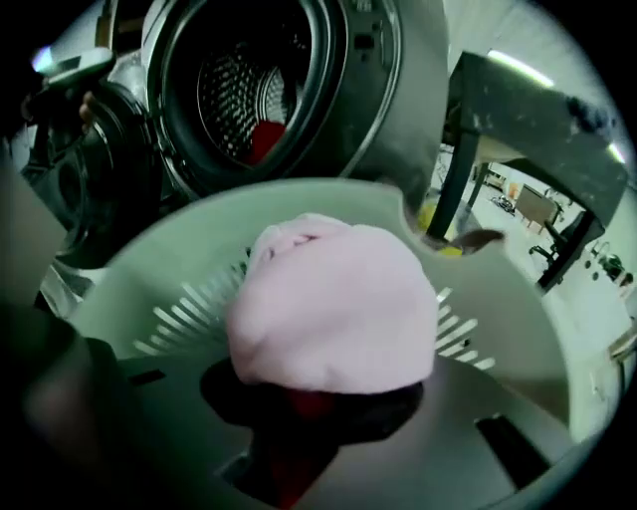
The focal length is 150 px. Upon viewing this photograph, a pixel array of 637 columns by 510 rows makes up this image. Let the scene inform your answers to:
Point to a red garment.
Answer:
(264,138)

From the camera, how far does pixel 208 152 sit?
0.268 metres

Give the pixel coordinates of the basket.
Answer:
[518, 330]
